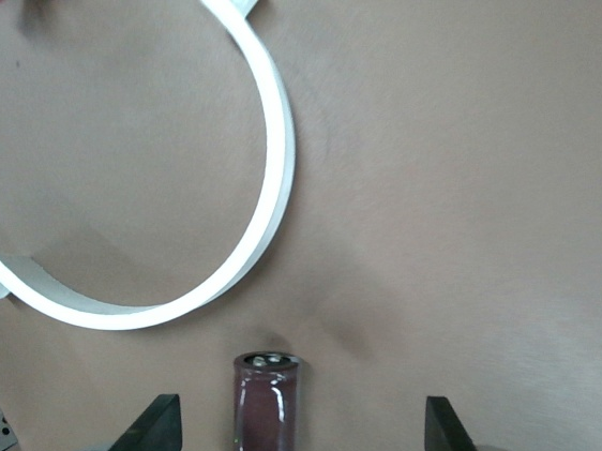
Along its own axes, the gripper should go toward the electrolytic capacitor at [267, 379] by 16mm to the left and 11mm up.
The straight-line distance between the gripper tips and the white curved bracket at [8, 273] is 148mm.
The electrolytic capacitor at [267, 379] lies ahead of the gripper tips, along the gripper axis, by 14mm.
